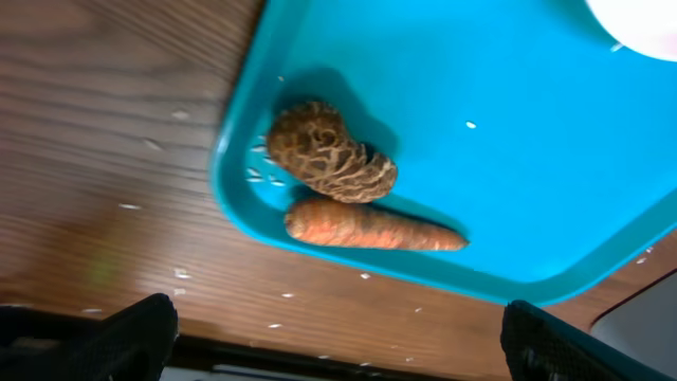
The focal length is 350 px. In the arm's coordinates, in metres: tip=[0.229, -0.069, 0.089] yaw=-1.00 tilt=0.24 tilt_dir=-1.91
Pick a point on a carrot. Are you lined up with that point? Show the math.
Carrot: pixel (328, 222)
Spot straight below the gripper: (314, 170)
Gap right in the image ≈ 0.006 m
Gap up in the image ≈ -0.036 m
Image right, in the arm's axes = (cos(yaw), sin(yaw)) = (cos(-1.00), sin(-1.00)) = (0.540, -0.841)
Image up, in the arm's axes = (-sin(yaw), cos(yaw)) = (0.841, 0.540)
Move = gap right × image right + gap up × image up = 0.006 × (0.540, -0.841) + (-0.036) × (0.841, 0.540) = (-0.027, -0.024) m
New position = tip + move = (0.229, -0.069) + (-0.027, -0.024) = (0.202, -0.093) m
Length of the move = √((-0.027)² + (-0.024)²) = 0.036 m
Lined up (within 0.02 m)? 0.036 ≥ 0.02, so no
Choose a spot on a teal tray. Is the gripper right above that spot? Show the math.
Teal tray: pixel (548, 181)
Spot straight below the gripper: (314, 170)
Gap right in the image ≈ 0.149 m
Gap up in the image ≈ -0.040 m
Image right, in the arm's axes = (cos(yaw), sin(yaw)) = (cos(-1.00), sin(-1.00)) = (0.540, -0.841)
Image up, in the arm's axes = (-sin(yaw), cos(yaw)) = (0.841, 0.540)
Move = gap right × image right + gap up × image up = 0.149 × (0.540, -0.841) + (-0.040) × (0.841, 0.540) = (0.047, -0.147) m
New position = tip + move = (0.229, -0.069) + (0.047, -0.147) = (0.276, -0.216) m
Length of the move = √(0.047² + (-0.147)²) = 0.154 m
Lined up (within 0.02 m)? 0.154 ≥ 0.02, so no
